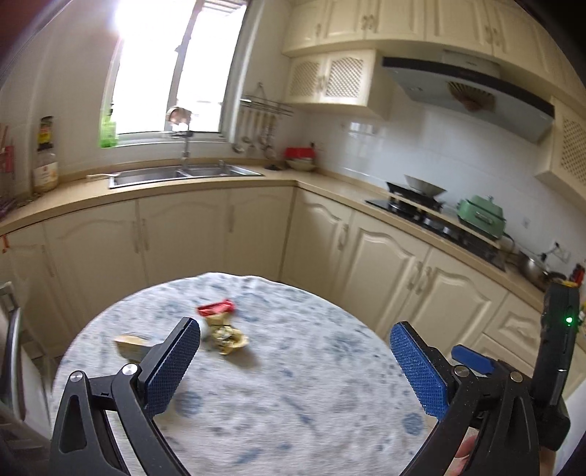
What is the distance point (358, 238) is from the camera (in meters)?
1.089

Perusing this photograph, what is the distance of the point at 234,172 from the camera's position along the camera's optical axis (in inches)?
48.94

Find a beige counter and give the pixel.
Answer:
[330,183]

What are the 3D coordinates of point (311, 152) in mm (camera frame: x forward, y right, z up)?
(1719, 136, 840)

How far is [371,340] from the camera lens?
0.384m

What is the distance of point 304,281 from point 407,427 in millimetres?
1199

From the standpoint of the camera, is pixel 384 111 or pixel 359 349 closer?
pixel 359 349

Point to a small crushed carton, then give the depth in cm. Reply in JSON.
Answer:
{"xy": [130, 346], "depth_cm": 24.4}

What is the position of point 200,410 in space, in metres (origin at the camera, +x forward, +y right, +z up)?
(0.221, -0.113, -0.182)

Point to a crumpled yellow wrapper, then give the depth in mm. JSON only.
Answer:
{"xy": [229, 336], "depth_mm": 319}

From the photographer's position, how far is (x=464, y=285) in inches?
29.82

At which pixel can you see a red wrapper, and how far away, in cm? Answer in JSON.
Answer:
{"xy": [216, 307], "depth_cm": 37.1}

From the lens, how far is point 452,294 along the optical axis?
0.806m

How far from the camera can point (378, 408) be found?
260 millimetres

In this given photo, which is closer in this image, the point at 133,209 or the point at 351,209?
the point at 133,209

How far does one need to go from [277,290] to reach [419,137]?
1.368m

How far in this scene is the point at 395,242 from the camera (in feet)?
3.131

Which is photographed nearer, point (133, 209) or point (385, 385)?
point (385, 385)

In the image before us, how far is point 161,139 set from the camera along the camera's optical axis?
1.127 meters

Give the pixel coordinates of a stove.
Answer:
(414, 208)

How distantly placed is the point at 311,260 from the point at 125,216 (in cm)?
98.6

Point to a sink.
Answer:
(183, 174)

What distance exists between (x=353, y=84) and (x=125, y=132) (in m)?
1.412
